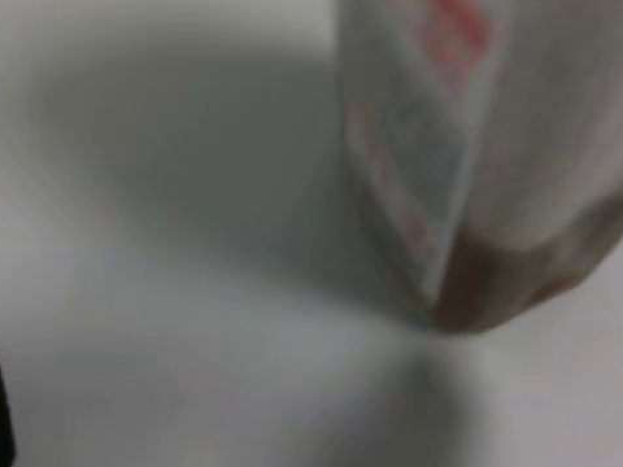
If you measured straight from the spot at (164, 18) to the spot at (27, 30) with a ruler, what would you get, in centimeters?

3.1 centimeters

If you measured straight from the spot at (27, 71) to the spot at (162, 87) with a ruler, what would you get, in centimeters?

3.1 centimeters

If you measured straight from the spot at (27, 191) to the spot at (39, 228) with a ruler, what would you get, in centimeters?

0.9 centimeters

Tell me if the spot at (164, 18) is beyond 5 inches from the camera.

Yep

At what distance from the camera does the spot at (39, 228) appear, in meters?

0.156 meters

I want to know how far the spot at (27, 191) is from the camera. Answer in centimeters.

16.0 centimeters

